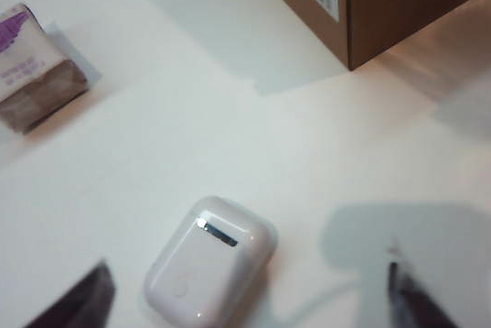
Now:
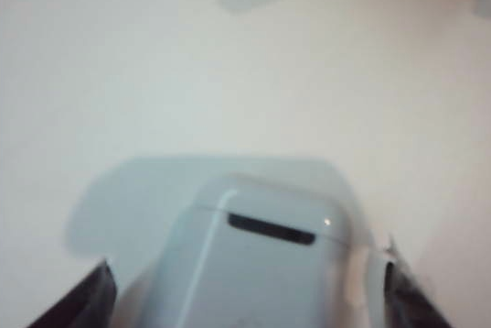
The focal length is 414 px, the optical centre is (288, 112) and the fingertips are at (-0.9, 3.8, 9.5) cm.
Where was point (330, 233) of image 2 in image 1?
[249, 244]
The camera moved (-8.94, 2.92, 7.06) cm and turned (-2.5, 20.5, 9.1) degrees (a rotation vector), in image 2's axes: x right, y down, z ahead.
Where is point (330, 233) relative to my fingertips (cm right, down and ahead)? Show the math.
Same point in image 1: (249, 244)
Lens distortion: small
Without the rotation = (249, 244) rotated by (2.5, -20.5, -9.1) degrees = (113, 253)
Shift in x = 113 - 330 = -217 px
Pixels from centre = 113 - 288 = -175 px
Depth = (focal length · move right - pixels from centre · move ahead) / shift = (414 · (-8.94) - (-175) · 7.06) / (-217) = (-3701.16 - (-1235.5)) / (-217) = -2465.66 / (-217) = 11.4 cm
Right of the camera = (x - centre x) · depth / focal length = (330 - 288) · 11.4 / 414 = 1.2 cm
Down from the camera = (y - centre y) · depth / focal length = (233 - 112) · 11.4 / 414 = 3.3 cm
Offset = (right, down, depth) - fingertips = (1.2, 3.3, 11.4) - (-0.9, 3.8, 9.5) = (2.1, -0.5, 1.9) cm
Is that point where the fingertips would close? no
